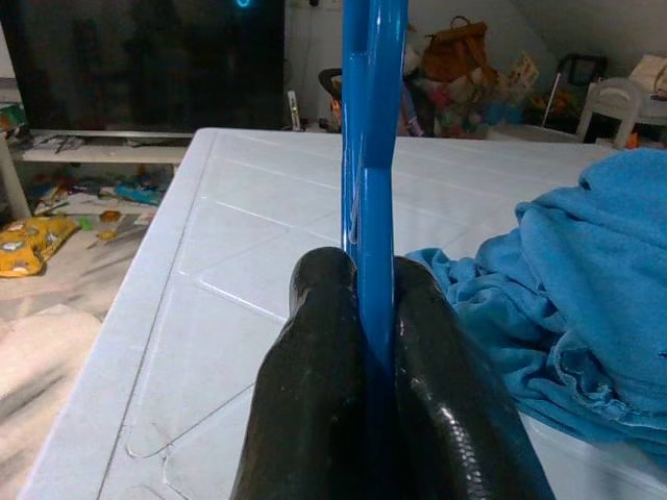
Question: What distance is point (x=564, y=323) from the camera at? Tell me briefly.
Answer: Somewhere near 206 millimeters.

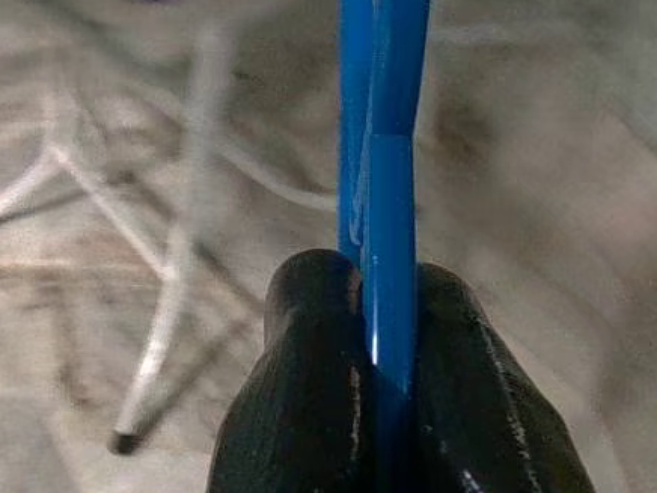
Question: What distance is point (x=620, y=312) from the camera at? Tell me briefly.
Answer: Somewhere near 911 millimeters.

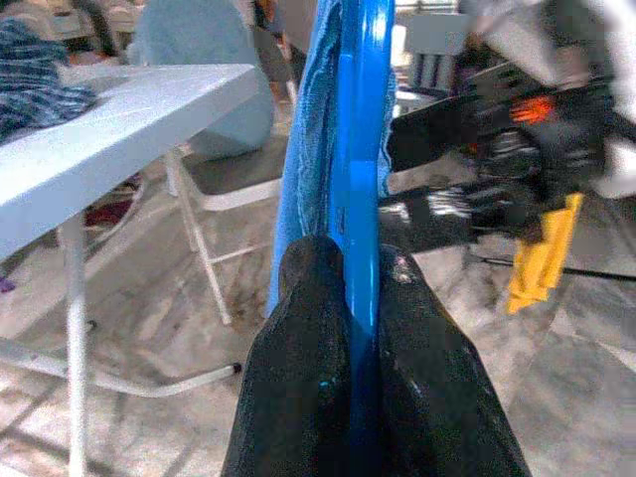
Question: What distance is point (x=165, y=461) from the camera at? Tell me briefly.
Answer: Somewhere near 859 millimeters.

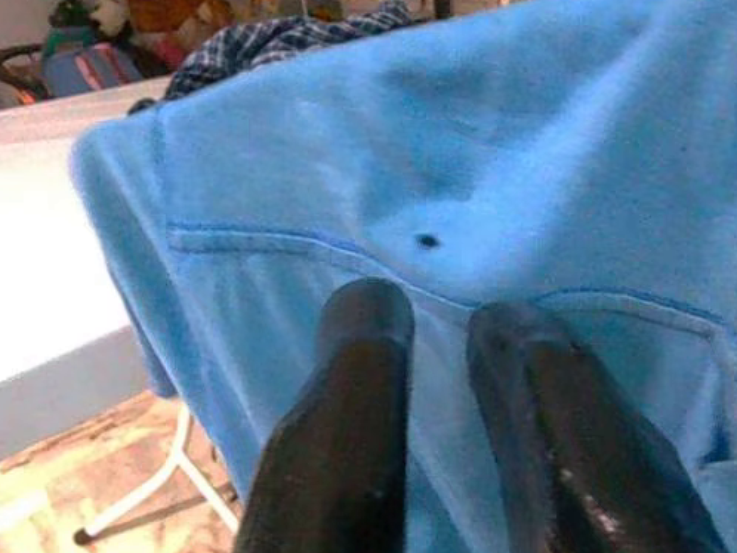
Question: What distance is point (x=505, y=302) from the camera at? Tell me briefly.
Answer: Somewhere near 98 millimeters.

